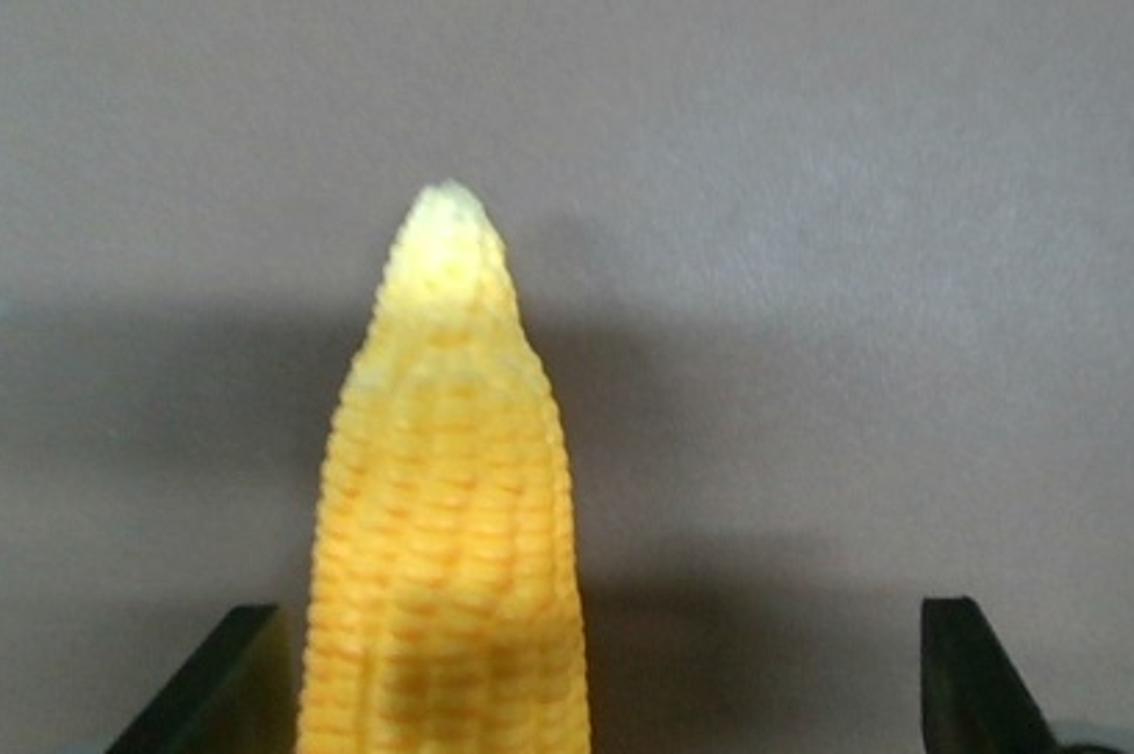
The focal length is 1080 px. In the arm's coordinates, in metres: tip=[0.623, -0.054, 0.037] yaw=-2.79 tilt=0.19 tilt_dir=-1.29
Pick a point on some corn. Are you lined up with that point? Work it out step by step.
Corn: pixel (442, 722)
Spot straight below the gripper: (619, 559)
Error right in the picture ~ -0.023 m
Error up in the picture ~ -0.010 m
Picture right, in the arm's axes = (cos(yaw), sin(yaw)) = (cos(-2.79), sin(-2.79)) = (-0.939, -0.344)
Picture up, in the arm's axes = (-sin(yaw), cos(yaw)) = (0.344, -0.939)
Move = error right * picture right + error up * picture up = -0.023 * (-0.939, -0.344) + (-0.010) * (0.344, -0.939) = (0.018, 0.017) m
New position = tip + move = (0.623, -0.054) + (0.018, 0.017) = (0.641, -0.037) m
Length of the move = sqrt(0.018**2 + 0.017**2) = 0.025 m
Lined up (within 0.02 m)? 0.025 >= 0.02, so no
